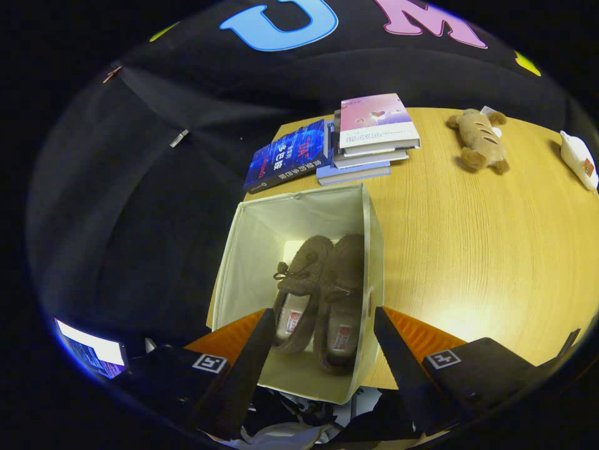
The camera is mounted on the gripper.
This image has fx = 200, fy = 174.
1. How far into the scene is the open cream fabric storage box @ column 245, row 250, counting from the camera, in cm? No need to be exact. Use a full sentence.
Seen from the camera, the open cream fabric storage box @ column 245, row 250 lies at a depth of 31 cm.
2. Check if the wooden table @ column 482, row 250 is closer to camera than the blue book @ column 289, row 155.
yes
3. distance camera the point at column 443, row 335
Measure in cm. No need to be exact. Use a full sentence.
The depth of the point at column 443, row 335 is 8 cm.
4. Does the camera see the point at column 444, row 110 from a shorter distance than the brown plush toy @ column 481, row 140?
no
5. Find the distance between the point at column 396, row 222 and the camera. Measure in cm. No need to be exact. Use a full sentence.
The estimated depth of the point at column 396, row 222 from the camera is 35 cm.
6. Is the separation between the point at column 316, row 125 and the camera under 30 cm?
no
